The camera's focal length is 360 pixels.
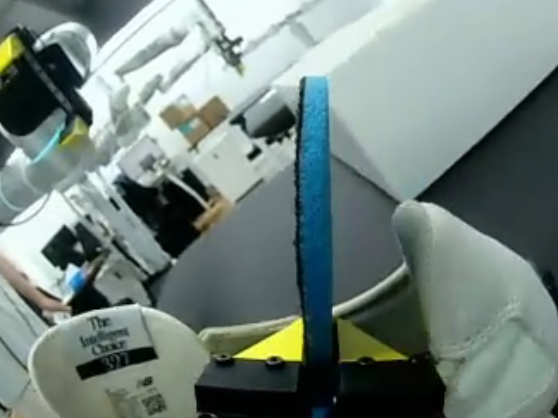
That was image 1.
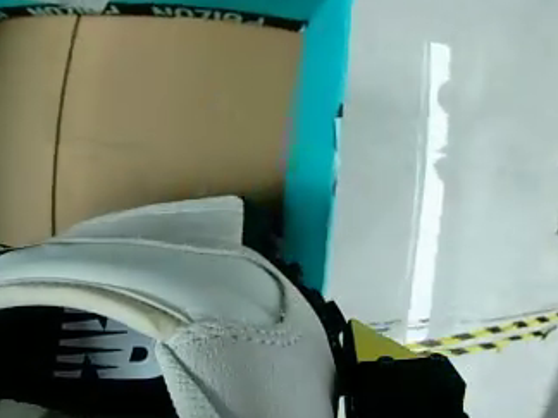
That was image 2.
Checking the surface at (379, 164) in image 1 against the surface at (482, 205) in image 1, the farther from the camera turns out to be the surface at (379, 164) in image 1.
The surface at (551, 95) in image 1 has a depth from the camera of 26.9 centimetres.
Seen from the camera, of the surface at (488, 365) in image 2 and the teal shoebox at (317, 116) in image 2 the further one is the surface at (488, 365) in image 2.
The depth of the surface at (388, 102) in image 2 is 116.7 centimetres.
